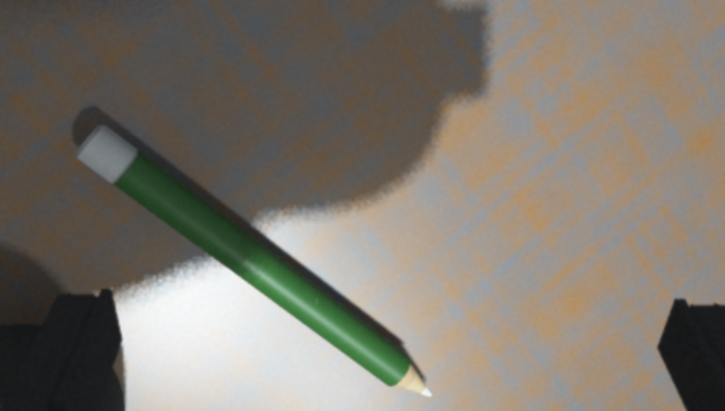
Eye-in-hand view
Question: What is the distance between the camera and the surface at x=592, y=12 (meters)? Number only.
Answer: 0.196

Question: How far are the surface at x=457, y=101 and the pen seen at x=246, y=257 from each other (meters)? Number only.
Answer: 0.070

Question: The surface at x=533, y=298 is how far from the surface at x=580, y=8 (meters)? Number only.
Answer: 0.083

Question: Tell me the distance from the viewpoint to the surface at x=457, y=101. Report lengths in meters. Number only.
Answer: 0.192

Question: is the surface at x=533, y=298 nearer to camera compared to the pen seen at x=246, y=257
Answer: No.

Question: What's the length of the vector from the surface at x=592, y=12 to the surface at x=179, y=258 (meters)? Number only.
Answer: 0.130

Question: depth of the surface at x=179, y=258
Report lengths in meters. Number only.
Answer: 0.184

